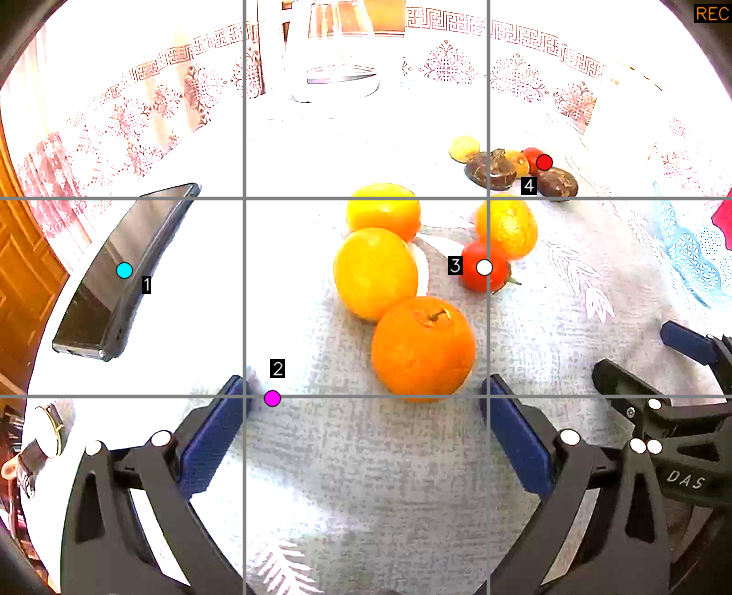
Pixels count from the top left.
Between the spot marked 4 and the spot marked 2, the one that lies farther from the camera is the spot marked 4.
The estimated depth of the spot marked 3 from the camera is 12.7 cm.
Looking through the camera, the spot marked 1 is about 13.7 cm away.
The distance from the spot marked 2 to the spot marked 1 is 14.0 cm.
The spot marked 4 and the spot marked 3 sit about 17.9 cm from each other.
